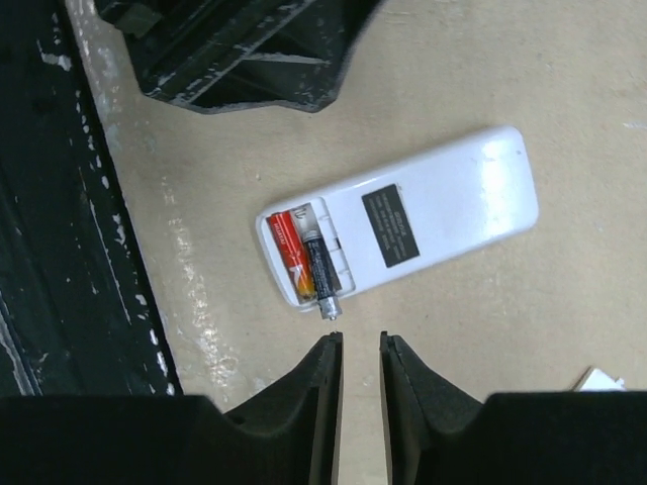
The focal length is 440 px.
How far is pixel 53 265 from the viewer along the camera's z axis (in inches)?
8.53

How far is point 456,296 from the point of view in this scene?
0.234 m

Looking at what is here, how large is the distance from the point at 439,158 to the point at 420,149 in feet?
0.063

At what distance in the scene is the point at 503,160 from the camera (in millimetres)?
201

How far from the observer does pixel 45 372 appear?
0.226m

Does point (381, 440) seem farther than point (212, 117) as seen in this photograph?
Yes

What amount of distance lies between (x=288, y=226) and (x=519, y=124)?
12.7 centimetres

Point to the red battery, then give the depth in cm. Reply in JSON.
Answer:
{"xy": [288, 248], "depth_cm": 21.0}

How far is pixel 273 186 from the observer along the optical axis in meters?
0.217

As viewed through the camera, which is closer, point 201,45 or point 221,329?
point 201,45

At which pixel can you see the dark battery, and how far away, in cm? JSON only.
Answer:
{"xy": [320, 267], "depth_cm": 20.7}

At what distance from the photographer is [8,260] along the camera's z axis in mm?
214

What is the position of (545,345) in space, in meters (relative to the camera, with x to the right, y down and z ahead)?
(0.130, 0.060, 0.243)

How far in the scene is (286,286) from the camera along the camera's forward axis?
0.701 feet

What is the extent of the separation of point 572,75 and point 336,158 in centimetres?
12.8

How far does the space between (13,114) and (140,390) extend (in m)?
0.140

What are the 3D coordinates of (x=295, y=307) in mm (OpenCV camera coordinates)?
(-13, 32, 219)

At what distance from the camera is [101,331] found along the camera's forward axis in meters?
0.225

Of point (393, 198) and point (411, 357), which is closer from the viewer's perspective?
point (411, 357)
